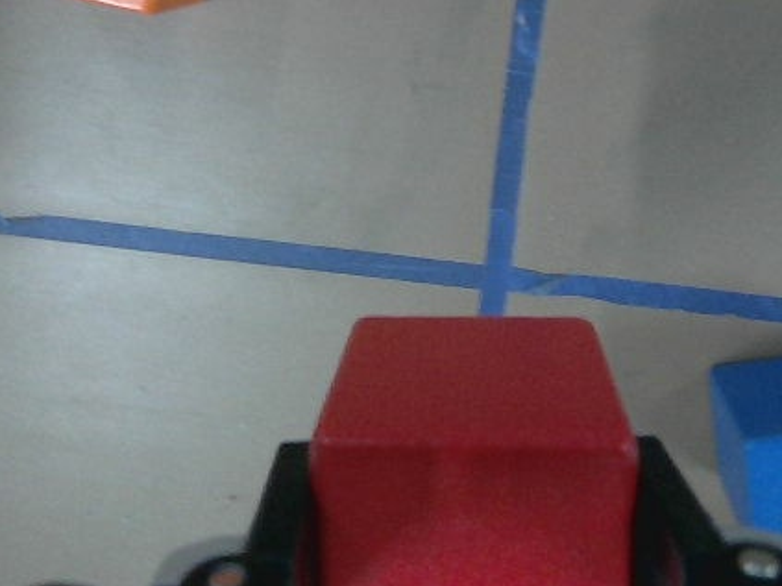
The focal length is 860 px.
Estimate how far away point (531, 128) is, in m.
0.303
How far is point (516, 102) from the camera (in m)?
0.301
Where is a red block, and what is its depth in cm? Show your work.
Position in the image: (476, 453)
Opposite edges: (313, 468), (636, 468)
Apparent size = 636 - 313 = 323 px
Physical size: about 5.0 cm
Distance = focal length * physical size / apparent size = 860 * 5.0 / 323 = 13.3 cm
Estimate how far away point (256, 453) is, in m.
0.348
